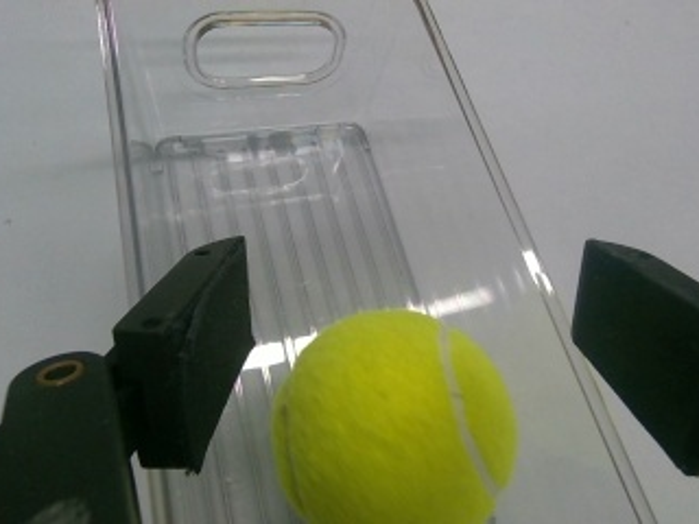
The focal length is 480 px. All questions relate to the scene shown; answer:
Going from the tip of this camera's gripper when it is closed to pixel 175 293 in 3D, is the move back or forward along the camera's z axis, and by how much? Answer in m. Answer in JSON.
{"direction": "back", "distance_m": 0.033}

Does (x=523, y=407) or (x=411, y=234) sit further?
(x=411, y=234)

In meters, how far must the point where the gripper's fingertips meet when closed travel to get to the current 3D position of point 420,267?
0.096

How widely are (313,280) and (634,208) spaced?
0.173 m

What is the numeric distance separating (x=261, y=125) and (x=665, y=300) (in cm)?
18.0

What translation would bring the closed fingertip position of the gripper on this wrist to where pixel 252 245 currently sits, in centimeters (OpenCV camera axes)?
(-5.3, -0.9, 8.4)

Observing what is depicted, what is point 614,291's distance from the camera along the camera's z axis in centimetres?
9.2

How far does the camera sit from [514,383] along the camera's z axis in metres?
0.191

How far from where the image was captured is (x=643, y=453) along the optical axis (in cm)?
18.8

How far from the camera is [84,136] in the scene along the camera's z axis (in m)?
0.206

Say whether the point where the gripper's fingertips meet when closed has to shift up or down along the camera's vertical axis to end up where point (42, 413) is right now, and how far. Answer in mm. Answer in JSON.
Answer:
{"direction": "down", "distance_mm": 17}

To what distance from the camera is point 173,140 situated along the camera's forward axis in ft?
0.673

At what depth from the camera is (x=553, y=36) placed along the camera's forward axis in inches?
11.18

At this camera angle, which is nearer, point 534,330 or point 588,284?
point 588,284

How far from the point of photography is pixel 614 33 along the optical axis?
0.970ft

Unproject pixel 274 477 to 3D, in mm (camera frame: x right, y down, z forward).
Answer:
(-26, 75, 166)

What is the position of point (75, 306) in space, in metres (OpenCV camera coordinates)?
(-0.101, 0.017, 0.178)

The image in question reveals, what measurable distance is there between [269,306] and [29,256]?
0.303 ft

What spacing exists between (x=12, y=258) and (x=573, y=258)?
0.237m

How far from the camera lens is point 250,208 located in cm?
20.1

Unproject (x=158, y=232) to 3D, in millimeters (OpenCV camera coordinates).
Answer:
(-75, -12, 189)

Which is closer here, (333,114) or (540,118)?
(333,114)

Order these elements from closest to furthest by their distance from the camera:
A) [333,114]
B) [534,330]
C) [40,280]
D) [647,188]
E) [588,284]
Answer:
[588,284] < [40,280] < [534,330] < [333,114] < [647,188]

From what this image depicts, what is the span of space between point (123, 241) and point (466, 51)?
205 mm

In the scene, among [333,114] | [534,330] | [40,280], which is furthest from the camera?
[333,114]

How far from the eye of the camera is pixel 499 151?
23.9 cm

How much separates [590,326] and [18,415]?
4.07 inches
